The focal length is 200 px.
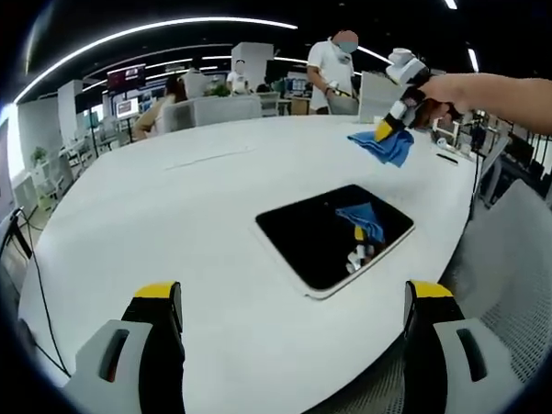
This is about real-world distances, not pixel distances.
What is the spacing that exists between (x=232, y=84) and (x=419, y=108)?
3.871 m

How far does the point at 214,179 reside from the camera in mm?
453

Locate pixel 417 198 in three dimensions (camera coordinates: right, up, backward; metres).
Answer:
(0.320, 0.020, -0.359)

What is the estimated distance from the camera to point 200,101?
3.298ft

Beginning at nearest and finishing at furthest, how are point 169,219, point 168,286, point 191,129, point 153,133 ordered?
point 168,286 → point 169,219 → point 191,129 → point 153,133

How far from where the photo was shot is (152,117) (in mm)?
1233

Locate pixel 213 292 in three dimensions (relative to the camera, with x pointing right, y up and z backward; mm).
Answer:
(-74, -98, -203)

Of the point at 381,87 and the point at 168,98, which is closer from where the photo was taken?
the point at 381,87

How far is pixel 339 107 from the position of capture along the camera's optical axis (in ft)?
4.782

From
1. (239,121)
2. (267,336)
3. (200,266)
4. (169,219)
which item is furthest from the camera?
(239,121)

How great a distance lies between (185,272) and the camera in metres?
0.226

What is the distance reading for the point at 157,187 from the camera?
436 millimetres

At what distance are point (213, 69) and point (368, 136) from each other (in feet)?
18.320

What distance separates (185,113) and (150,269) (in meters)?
1.157

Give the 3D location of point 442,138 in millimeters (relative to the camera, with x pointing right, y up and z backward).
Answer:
(976, 417, -785)

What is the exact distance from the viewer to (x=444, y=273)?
18.9 cm

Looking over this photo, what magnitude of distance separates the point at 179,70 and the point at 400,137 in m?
5.754

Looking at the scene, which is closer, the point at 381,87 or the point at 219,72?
the point at 381,87

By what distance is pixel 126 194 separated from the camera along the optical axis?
1.377 ft

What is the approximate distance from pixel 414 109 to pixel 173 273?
17.75 inches

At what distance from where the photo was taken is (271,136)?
0.778 meters

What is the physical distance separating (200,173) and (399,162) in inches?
18.39
